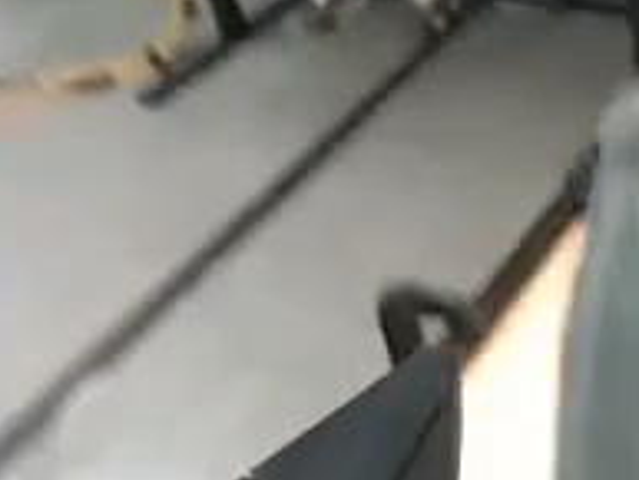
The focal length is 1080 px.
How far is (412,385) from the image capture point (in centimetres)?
9.6

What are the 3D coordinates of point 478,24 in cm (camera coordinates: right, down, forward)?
(45.9, -61.5, 302.1)

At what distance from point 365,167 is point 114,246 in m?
0.597

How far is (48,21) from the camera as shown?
3689 mm

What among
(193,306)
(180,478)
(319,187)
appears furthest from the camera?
(319,187)

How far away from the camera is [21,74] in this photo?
339.8 centimetres

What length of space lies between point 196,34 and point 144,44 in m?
0.177

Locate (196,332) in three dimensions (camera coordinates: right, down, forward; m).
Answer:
(-0.232, 0.184, 2.208)

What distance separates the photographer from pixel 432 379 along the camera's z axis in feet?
0.319

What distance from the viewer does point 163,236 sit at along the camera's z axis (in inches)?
99.21

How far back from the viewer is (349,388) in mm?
1955

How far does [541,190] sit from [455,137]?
33.7cm

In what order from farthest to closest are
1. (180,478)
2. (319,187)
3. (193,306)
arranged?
(319,187), (193,306), (180,478)

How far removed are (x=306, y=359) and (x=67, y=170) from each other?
1.094m

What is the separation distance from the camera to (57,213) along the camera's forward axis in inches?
106.91

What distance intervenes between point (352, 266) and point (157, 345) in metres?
0.417

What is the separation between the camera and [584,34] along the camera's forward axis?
2829 mm

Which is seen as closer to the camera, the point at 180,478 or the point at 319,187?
the point at 180,478

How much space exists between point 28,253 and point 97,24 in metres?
1.211

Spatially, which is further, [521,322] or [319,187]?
[319,187]

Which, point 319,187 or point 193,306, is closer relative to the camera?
point 193,306

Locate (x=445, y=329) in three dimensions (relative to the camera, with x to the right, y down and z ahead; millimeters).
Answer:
(87, 60, 722)

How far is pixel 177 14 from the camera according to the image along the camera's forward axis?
3.503 m
